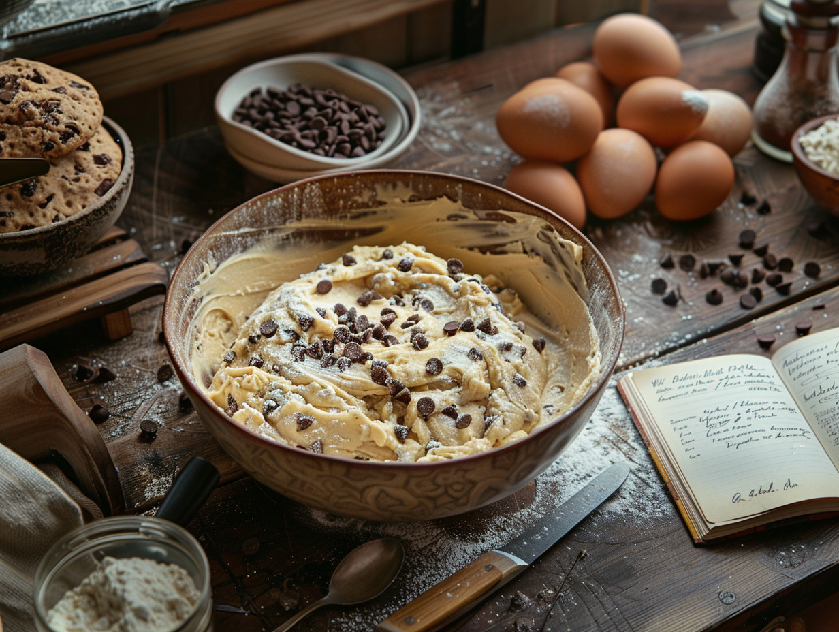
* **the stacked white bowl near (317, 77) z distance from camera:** 976 millimetres
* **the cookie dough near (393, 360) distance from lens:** 711 millimetres
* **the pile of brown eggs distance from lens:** 916 millimetres
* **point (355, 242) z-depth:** 805 millimetres
